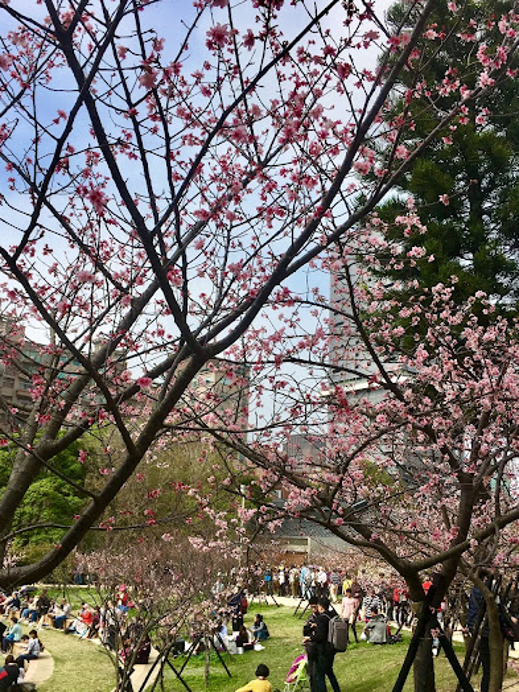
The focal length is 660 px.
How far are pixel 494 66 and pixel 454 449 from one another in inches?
208

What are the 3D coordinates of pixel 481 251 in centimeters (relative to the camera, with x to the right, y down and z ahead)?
(416, -176, 1268)

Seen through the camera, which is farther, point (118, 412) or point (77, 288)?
point (77, 288)

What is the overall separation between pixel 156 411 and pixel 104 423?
1.83 metres

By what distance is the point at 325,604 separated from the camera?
1052 centimetres

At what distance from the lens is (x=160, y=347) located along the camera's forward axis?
495 cm

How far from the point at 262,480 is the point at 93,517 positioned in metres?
2.61

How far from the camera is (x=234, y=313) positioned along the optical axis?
3.61 meters

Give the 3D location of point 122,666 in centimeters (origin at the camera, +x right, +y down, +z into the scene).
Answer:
(-187, 436, 883)

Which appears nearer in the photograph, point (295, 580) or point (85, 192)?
point (85, 192)

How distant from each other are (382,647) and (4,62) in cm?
1333

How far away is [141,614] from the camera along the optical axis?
1027 centimetres

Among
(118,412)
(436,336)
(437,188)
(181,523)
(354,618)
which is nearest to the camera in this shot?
(118,412)

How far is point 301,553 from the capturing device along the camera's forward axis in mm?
42685

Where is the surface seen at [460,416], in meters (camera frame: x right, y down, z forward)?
(1.80, 0.64, 6.01)

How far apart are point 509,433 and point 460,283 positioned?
6641 millimetres

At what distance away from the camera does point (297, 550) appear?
43709 mm

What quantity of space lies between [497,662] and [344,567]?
791 inches

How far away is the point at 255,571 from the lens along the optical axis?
17.4 meters

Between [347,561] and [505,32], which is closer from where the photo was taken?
[505,32]

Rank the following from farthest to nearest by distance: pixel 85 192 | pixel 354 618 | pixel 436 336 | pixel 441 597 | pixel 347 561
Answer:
pixel 347 561 > pixel 354 618 > pixel 436 336 > pixel 441 597 > pixel 85 192

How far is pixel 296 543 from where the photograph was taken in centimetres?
4518

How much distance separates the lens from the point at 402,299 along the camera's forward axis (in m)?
11.0
